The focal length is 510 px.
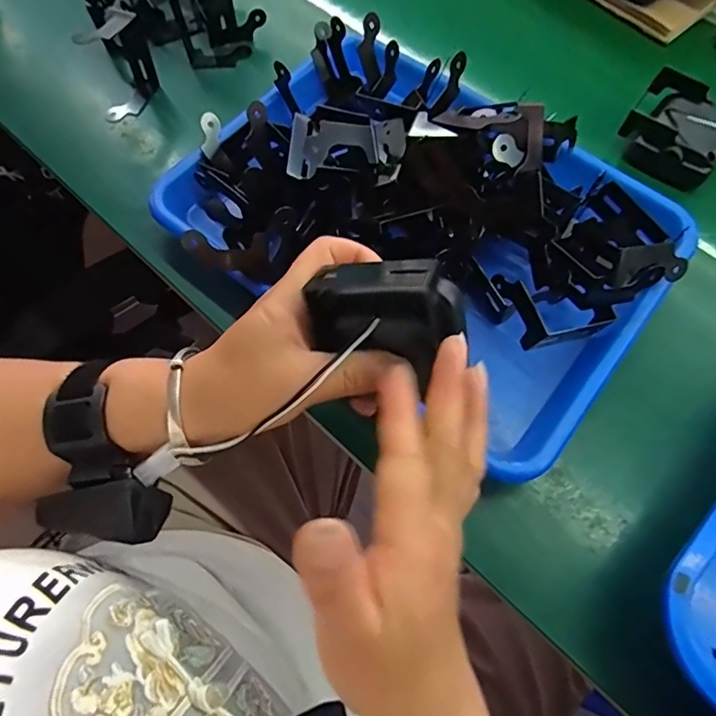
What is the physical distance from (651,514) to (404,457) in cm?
20.2

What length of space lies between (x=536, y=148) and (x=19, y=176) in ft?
1.987

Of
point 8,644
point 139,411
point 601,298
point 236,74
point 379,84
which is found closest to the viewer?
point 8,644

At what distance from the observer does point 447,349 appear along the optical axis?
226 millimetres

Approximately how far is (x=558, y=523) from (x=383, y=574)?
164mm

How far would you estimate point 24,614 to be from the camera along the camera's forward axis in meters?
0.205

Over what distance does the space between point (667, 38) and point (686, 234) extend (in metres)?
0.252

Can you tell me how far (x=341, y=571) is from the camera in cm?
16.7

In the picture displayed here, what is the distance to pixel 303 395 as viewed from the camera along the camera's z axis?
9.35 inches

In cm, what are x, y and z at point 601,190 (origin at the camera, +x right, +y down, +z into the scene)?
(17.8, -12.3, 37.9)

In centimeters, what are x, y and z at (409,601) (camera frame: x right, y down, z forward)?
(1.9, 9.0, 18.8)

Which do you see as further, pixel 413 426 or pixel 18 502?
pixel 18 502

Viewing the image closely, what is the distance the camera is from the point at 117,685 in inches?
8.18

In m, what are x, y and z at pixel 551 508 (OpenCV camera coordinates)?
(0.118, 0.092, 0.312)

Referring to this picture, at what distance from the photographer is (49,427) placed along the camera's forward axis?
262mm

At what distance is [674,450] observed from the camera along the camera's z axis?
13.56 inches

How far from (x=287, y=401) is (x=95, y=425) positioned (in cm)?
10.3

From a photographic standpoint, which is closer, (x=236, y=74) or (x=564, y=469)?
(x=564, y=469)

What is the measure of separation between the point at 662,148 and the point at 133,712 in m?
0.500

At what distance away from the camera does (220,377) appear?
0.246 meters

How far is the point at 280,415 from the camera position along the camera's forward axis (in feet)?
0.789

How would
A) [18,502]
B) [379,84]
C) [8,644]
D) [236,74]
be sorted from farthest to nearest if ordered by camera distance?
[236,74] → [379,84] → [18,502] → [8,644]

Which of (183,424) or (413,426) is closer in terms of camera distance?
(413,426)
